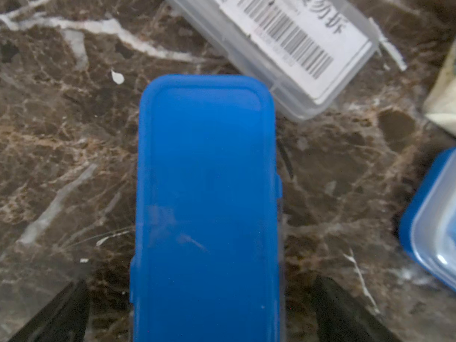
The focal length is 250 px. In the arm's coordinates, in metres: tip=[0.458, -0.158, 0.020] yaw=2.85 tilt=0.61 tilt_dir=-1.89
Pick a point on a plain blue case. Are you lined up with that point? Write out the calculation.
Plain blue case: at (204, 271)
Spot straight below the gripper: (201, 292)
Gap right in the image ≈ 0.001 m
Gap up in the image ≈ 0.012 m
Image right, in the arm's axes = (cos(yaw), sin(yaw)) = (cos(2.85), sin(2.85)) = (-0.958, 0.287)
Image up, in the arm's axes = (-sin(yaw), cos(yaw)) = (-0.287, -0.958)
Move = gap right × image right + gap up × image up = 0.001 × (-0.958, 0.287) + 0.012 × (-0.287, -0.958) = (-0.004, -0.011) m
New position = tip + move = (0.458, -0.158) + (-0.004, -0.011) = (0.454, -0.169) m
Length of the move = √((-0.004)² + (-0.011)²) = 0.012 m
Lined up (within 0.02 m)? 0.012 < 0.02, so yes
